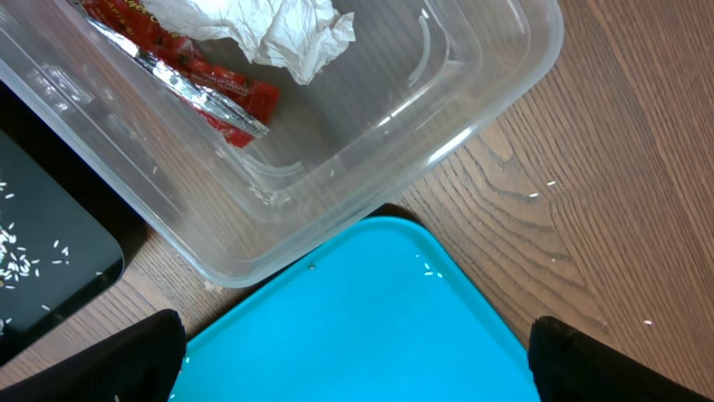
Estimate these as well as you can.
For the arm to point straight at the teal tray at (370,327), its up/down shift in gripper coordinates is 15.2 centimetres down.
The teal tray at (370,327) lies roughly 21.4 centimetres from the fingertips.
